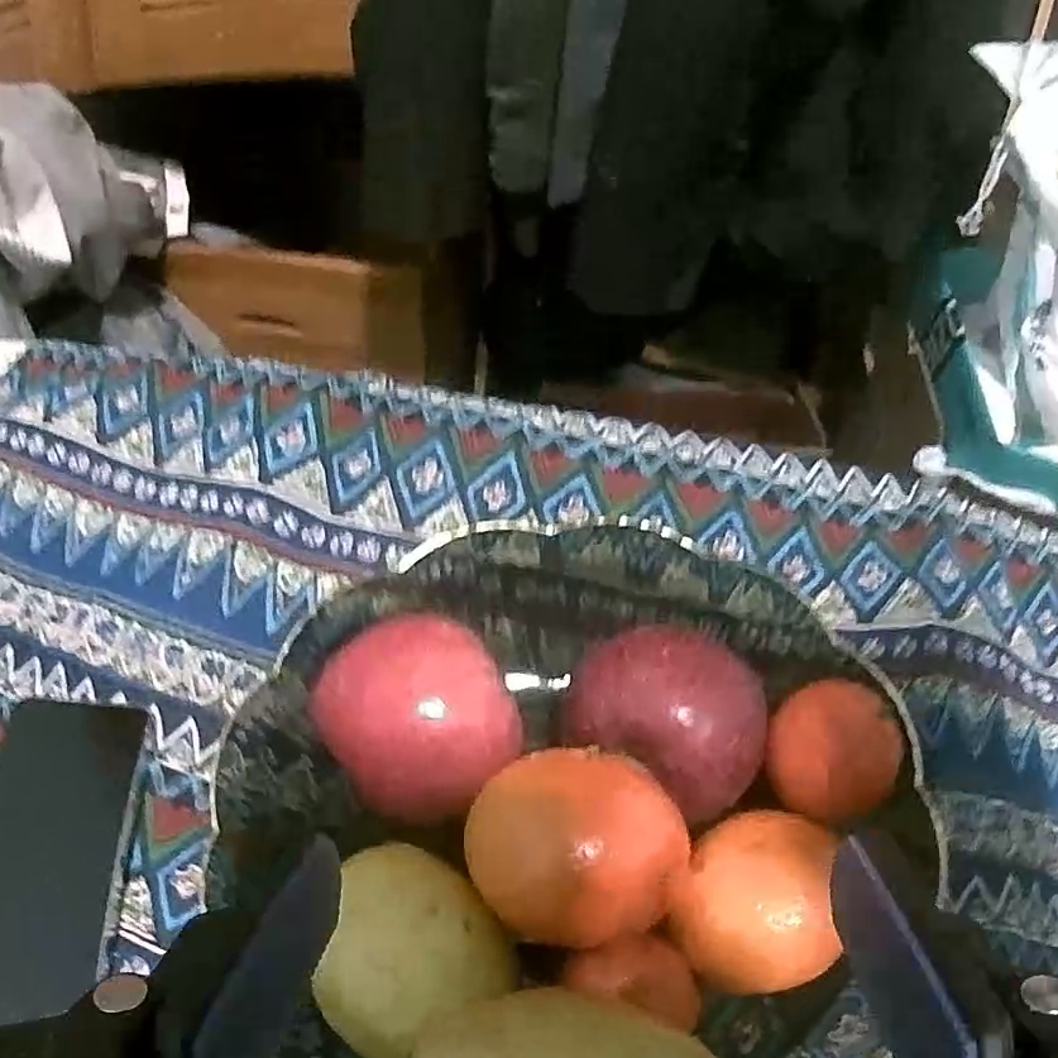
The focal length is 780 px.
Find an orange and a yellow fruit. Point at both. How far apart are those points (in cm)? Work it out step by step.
Orange: pixel (574, 839), depth ≈ 21.0 cm
Yellow fruit: pixel (412, 948), depth ≈ 20.3 cm
Offset in the image plane ≈ 5.6 cm
Depth offset = 21.0 − 20.3 = 0.7 cm
Distance = √(offset in the image plane² + depth offset²) = √(5.6² + 0.7²) = 5.6 cm
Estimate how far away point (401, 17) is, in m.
0.414
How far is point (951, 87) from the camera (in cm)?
39.8
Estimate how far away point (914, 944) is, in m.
0.084
